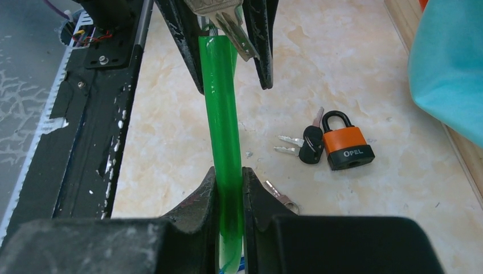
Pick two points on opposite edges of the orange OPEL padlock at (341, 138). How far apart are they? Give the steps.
Physical size ≈ 4.3 cm
Edges: (323, 143), (361, 134)
Size in pixels = √((361 − 323)² + (143 − 134)²) = 39 px
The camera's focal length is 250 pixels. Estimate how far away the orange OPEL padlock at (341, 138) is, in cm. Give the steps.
Distance from the camera = focal length × physical size ÷ size in pixels = 250 × 4.3 ÷ 39 = 27.6 cm
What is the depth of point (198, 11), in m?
0.097
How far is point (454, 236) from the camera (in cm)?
24.0
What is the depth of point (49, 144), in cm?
33.1
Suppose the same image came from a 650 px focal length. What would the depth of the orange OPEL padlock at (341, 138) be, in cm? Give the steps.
Distance from the camera = focal length × physical size ÷ size in pixels = 650 × 4.3 ÷ 39 = 71.7 cm
